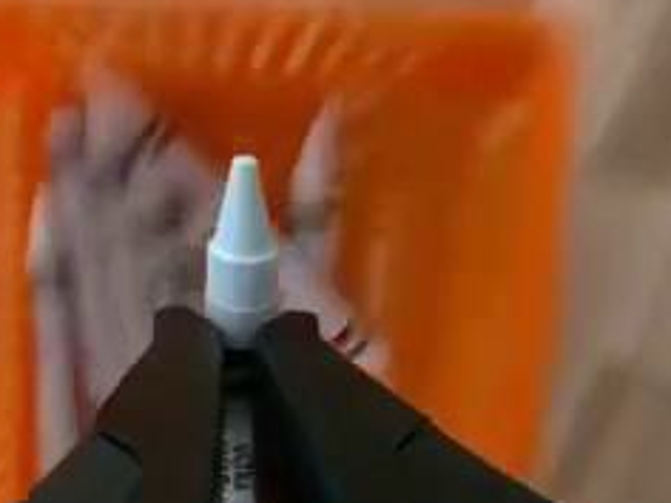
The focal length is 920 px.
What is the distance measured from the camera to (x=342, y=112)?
20.7 cm

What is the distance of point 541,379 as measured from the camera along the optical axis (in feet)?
0.75

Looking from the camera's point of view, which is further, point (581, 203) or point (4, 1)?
point (581, 203)

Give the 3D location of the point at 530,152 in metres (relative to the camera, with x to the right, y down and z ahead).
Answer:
(0.042, -0.022, 0.215)

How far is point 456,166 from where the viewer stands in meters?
0.21

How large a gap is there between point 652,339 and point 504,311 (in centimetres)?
3.4

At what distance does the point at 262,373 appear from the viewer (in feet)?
0.29

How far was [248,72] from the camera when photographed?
0.20 meters

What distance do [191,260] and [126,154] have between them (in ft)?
0.09

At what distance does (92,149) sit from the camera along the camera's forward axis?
19.3 centimetres

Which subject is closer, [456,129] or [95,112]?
[95,112]

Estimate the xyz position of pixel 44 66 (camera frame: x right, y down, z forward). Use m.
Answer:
(-0.062, -0.040, 0.188)

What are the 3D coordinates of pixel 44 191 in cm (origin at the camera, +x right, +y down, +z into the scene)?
(-6.4, -1.3, 19.4)

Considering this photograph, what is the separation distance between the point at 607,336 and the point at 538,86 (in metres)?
0.06

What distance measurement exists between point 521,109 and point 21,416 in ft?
0.43

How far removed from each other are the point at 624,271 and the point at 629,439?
4.0 centimetres

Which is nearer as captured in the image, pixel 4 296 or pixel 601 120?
pixel 4 296

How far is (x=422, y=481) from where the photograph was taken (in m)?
0.07

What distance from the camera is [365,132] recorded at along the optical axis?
0.21m

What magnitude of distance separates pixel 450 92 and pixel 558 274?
49 mm

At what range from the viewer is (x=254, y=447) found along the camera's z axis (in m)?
0.09
